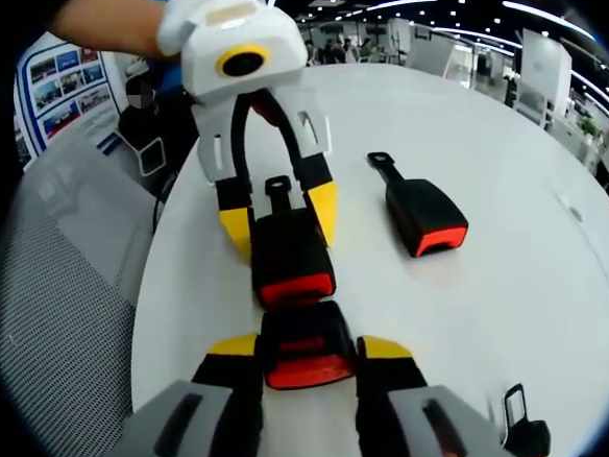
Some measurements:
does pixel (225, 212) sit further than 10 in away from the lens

No

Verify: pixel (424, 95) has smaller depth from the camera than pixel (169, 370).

No

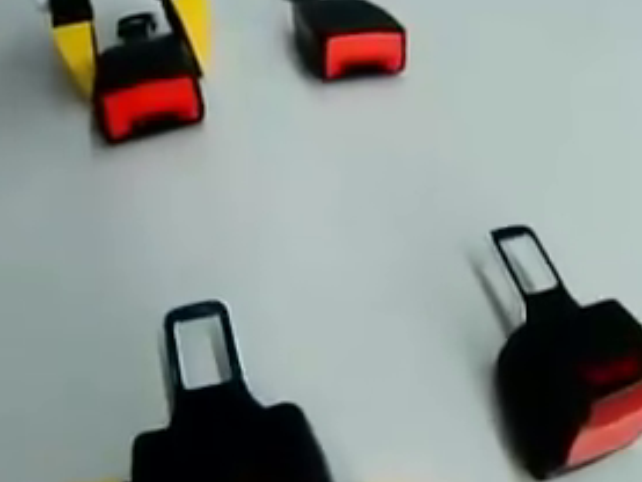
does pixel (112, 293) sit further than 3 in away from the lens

Yes

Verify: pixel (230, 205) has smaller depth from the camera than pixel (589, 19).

Yes

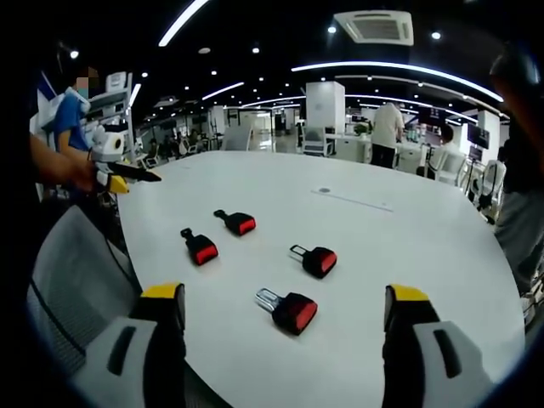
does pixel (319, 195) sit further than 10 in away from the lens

Yes

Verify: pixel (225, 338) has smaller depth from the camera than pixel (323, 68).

Yes

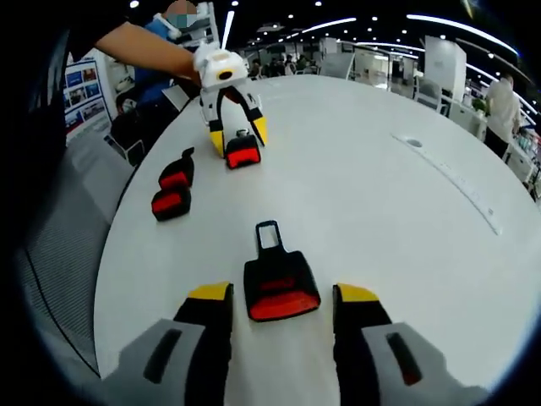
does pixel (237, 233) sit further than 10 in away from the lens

No

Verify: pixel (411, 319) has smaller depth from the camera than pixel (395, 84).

Yes

